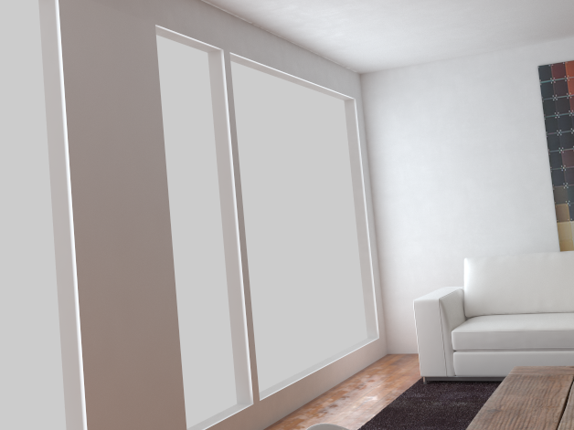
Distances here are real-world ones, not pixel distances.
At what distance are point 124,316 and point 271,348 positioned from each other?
5.02m

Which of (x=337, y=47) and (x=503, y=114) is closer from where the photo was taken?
(x=337, y=47)

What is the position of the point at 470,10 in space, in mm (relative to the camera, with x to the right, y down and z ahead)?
(1221, -1368, 5450)

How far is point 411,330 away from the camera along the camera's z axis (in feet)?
23.7

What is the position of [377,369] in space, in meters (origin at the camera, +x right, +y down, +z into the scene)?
(0.70, 1.22, 6.58)

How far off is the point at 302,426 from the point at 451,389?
119 cm

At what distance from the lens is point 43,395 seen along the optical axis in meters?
7.77

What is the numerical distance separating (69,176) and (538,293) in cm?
384

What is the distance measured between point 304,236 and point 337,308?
33.0 inches

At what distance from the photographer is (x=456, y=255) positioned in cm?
707

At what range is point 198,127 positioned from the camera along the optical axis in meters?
8.82

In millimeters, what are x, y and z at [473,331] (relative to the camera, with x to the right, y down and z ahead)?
(1237, 777, 5598)

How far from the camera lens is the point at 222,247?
345 inches

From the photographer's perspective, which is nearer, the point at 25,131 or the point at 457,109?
the point at 457,109

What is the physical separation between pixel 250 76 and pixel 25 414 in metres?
4.18

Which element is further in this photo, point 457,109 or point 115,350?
point 457,109

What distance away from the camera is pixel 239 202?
190 inches

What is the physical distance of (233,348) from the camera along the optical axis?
4790mm

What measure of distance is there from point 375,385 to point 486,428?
4400 mm

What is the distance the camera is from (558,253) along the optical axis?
6106mm

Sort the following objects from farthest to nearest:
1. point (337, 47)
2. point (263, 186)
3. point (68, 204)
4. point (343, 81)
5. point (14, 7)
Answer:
point (263, 186) > point (14, 7) > point (343, 81) > point (337, 47) > point (68, 204)

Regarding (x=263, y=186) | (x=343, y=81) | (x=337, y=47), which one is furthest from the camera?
(x=263, y=186)

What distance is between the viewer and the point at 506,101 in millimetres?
6886
